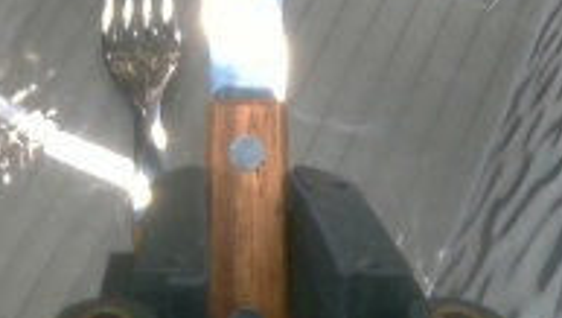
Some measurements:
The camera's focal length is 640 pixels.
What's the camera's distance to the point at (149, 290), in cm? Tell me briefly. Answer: The point at (149, 290) appears at a camera distance of 7.0 cm.
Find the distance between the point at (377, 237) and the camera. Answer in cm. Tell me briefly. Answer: From the lens, the point at (377, 237) is about 7.9 cm away.
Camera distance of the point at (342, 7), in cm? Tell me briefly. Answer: From where the picture was taken, the point at (342, 7) is about 21.6 cm away.
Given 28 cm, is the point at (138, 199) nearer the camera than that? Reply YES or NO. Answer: YES
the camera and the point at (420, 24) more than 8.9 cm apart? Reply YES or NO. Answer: YES
